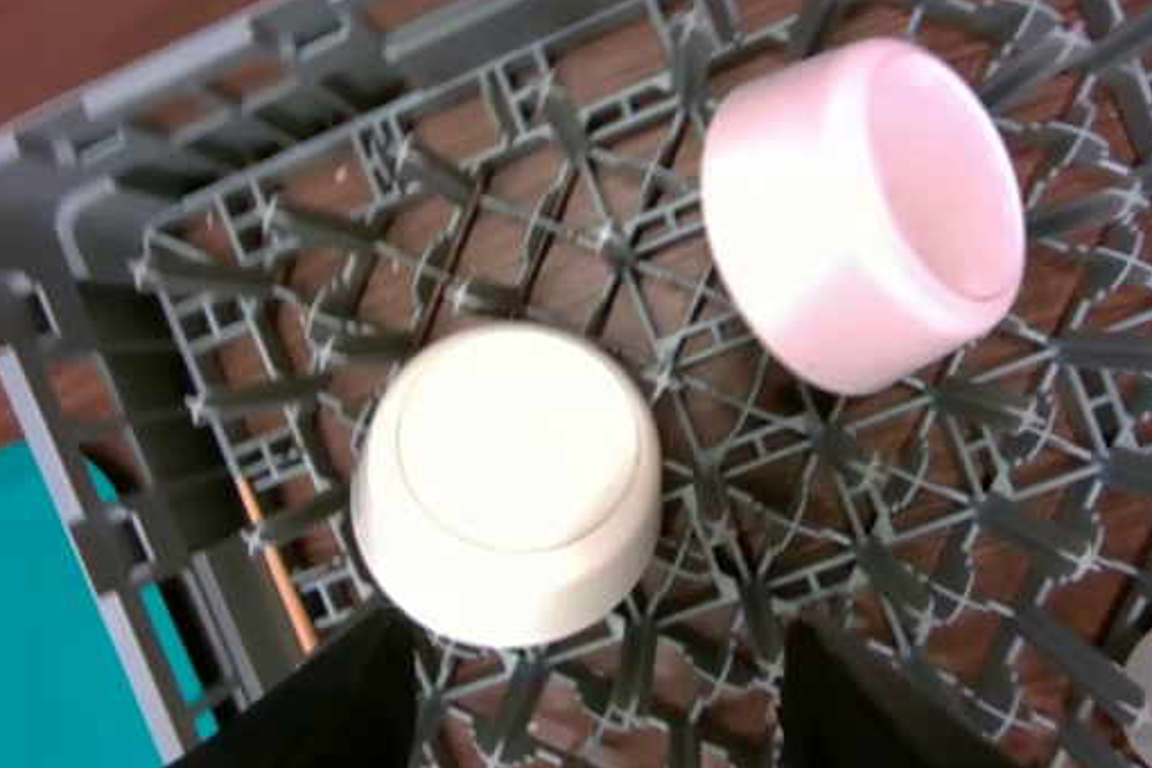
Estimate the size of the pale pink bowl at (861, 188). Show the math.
True size ≈ 9.8 cm
Edge pixels: (792, 69), (936, 358)
Size in pixels = √((936 - 792)² + (358 - 69)²) = 323 px
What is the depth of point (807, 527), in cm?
31.0
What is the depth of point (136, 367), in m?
0.315
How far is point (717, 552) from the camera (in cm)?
32.6
